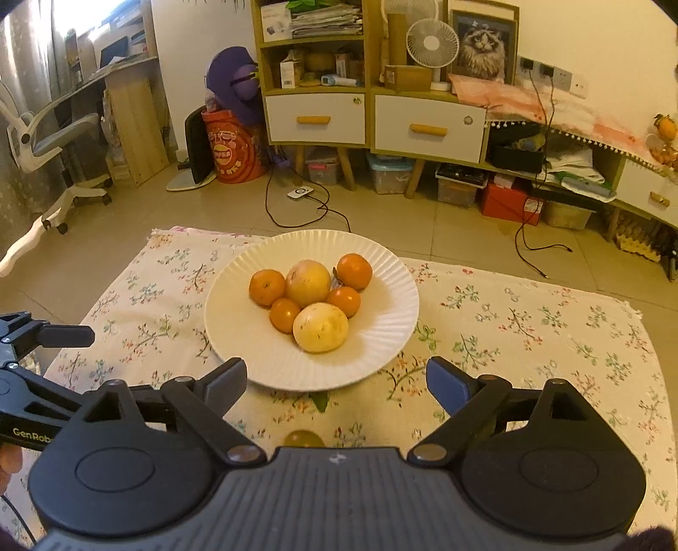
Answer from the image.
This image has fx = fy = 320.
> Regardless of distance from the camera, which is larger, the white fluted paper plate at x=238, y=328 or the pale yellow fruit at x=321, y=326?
white fluted paper plate
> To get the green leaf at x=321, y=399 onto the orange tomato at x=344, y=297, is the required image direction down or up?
up
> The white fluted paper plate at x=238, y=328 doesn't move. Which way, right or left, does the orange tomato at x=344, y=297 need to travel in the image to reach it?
left
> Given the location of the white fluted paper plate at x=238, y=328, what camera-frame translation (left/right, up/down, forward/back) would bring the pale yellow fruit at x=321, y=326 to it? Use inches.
3.2 to the left / 0.2 down / 0.9 forward
